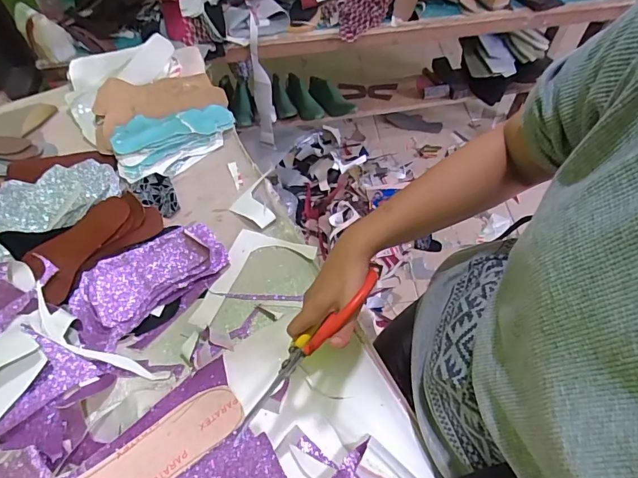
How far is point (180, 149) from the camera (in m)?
0.71
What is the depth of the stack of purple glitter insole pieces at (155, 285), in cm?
58.5
